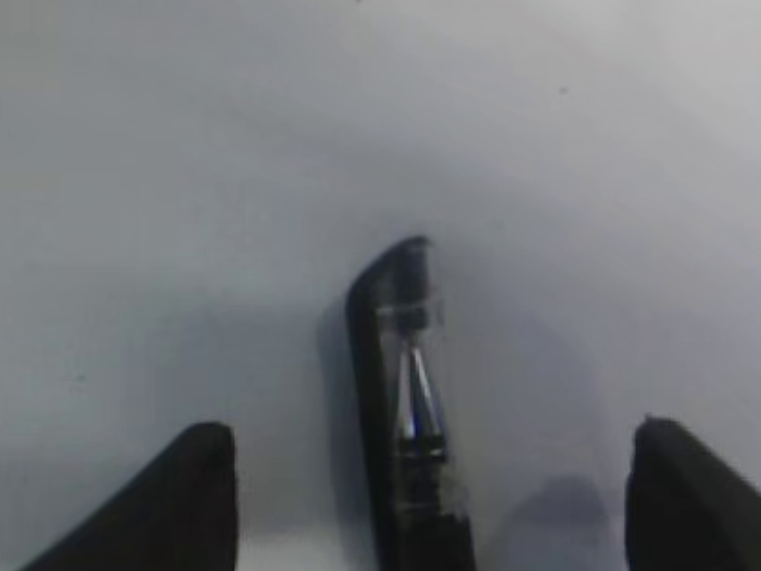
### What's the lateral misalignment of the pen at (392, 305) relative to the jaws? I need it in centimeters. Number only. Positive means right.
-0.6

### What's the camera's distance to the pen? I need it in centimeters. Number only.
12.1

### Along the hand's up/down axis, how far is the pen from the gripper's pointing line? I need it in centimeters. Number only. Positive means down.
-2.2

